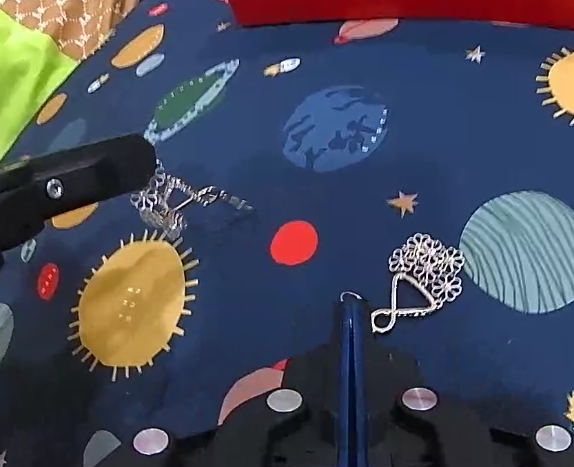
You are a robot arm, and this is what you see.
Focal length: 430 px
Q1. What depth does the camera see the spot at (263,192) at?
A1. approximately 18.5 cm

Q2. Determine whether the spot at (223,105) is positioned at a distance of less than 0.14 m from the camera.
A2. no

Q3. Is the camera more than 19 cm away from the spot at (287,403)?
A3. no

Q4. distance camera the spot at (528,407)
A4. approximately 10.5 cm

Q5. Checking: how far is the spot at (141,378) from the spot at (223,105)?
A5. approximately 14.9 cm

